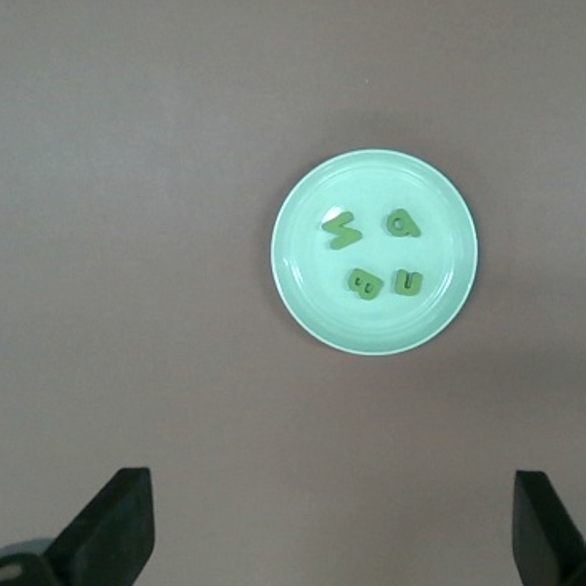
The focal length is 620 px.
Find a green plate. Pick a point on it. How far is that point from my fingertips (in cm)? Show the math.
Where the fingertips would meet: at (332, 506), depth ≈ 16.4 cm
Green plate: at (375, 250), depth ≈ 61.8 cm
Forward = object depth − fingertip depth = 61.8 − 16.4 = 45.4 cm
Right of the fingertips ≈ 1.4 cm
Down from the fingertips ≈ -8.4 cm
Distance = √(forward² + right² + down²) = √(45.4² + 1.4² + (-8.4)²) = 46.2 cm
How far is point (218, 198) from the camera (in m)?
0.611
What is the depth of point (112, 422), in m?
0.630
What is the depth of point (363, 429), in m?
0.643
